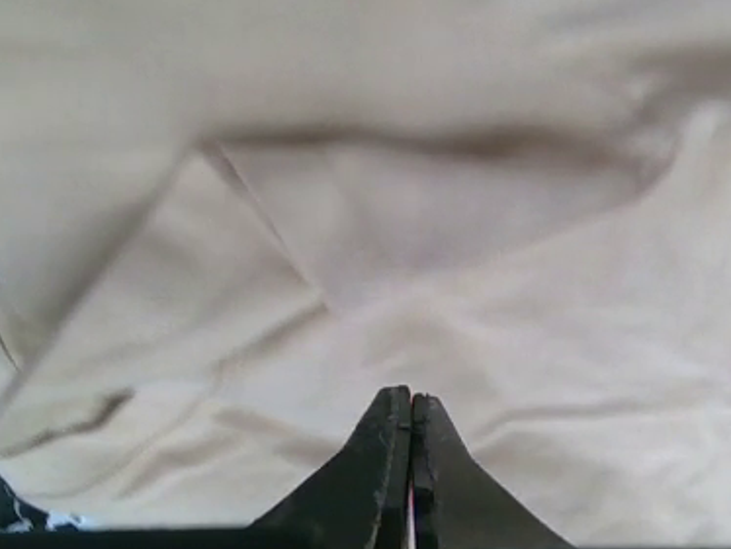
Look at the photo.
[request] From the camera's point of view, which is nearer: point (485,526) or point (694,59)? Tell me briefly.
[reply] Point (485,526) is nearer the lens.
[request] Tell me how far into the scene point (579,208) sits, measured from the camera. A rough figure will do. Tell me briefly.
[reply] 22 centimeters from the camera.
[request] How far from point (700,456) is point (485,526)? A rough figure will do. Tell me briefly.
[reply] Straight line: 23 centimeters.
